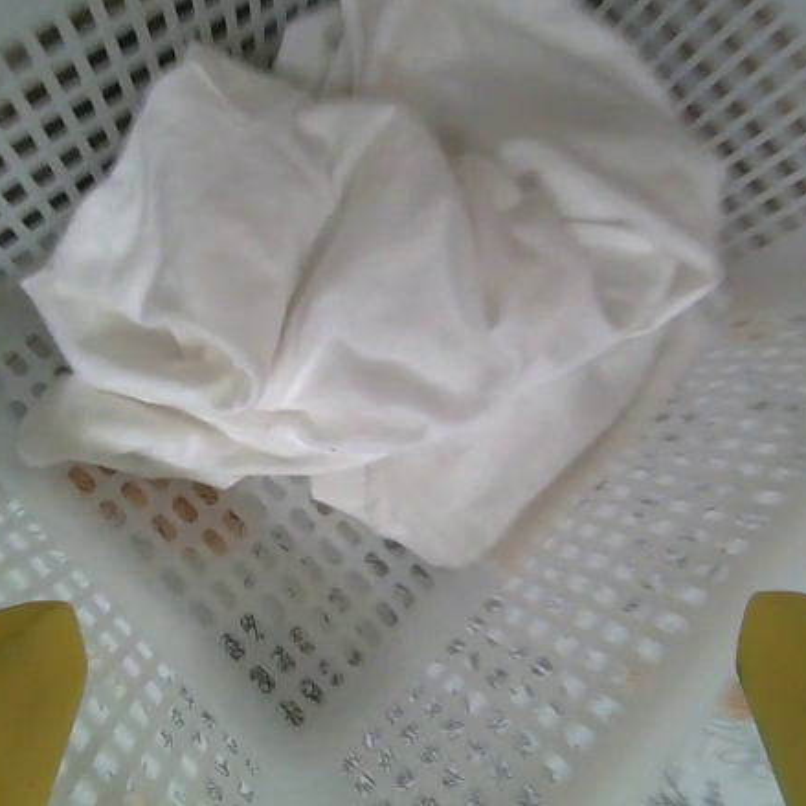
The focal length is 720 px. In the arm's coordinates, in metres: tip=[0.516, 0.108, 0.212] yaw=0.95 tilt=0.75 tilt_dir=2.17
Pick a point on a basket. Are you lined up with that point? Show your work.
Basket: pixel (795, 368)
Spot straight below the gripper: (259, 577)
Offset right in the image ≈ 0.189 m
Offset up in the image ≈ 0.073 m
Image right, in the arm's axes = (cos(yaw), sin(yaw)) = (cos(0.95), sin(0.95)) = (0.582, 0.813)
Image up, in the arm's axes = (-sin(yaw), cos(yaw)) = (-0.813, 0.582)
Move = offset right · image right + offset up · image up = 0.189 · (0.582, 0.813) + 0.073 · (-0.813, 0.582) = (0.051, 0.196) m
New position = tip + move = (0.516, 0.108) + (0.051, 0.196) = (0.567, 0.304) m
Length of the move = √(0.051² + 0.196²) = 0.203 m
Lined up (within 0.02 m)? 0.203 ≥ 0.02, so no
